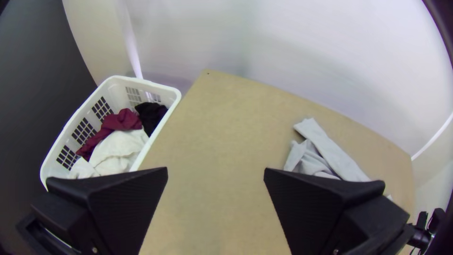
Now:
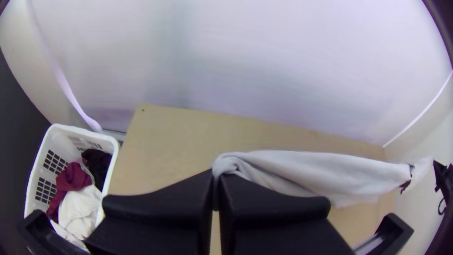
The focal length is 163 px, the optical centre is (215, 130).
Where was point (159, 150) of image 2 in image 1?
[220, 102]
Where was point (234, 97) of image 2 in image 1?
[285, 79]
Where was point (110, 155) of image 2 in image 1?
[166, 107]
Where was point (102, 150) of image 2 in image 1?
[159, 103]
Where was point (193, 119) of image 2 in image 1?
[251, 86]
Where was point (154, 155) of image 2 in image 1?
[215, 105]
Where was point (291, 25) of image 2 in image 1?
[331, 22]
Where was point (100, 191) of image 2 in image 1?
[148, 135]
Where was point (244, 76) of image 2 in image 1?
[295, 59]
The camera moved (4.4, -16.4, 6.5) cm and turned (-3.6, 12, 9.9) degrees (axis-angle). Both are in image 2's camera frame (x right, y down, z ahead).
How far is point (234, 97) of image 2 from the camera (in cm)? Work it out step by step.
Match in image 1: (285, 79)
Lens distortion: too large to triangulate
Depth by eye ≈ 54.1 cm
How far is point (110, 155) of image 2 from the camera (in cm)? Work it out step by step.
Match in image 1: (166, 107)
Lens distortion: too large to triangulate
Depth by eye ≈ 47.1 cm
